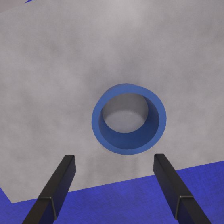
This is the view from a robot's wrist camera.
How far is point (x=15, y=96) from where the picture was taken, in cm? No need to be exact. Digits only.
19
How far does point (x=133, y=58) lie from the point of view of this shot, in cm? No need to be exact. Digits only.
17
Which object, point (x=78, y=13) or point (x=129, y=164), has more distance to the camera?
point (x=129, y=164)
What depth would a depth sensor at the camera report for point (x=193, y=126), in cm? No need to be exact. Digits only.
19
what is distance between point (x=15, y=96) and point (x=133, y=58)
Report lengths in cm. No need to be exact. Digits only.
20
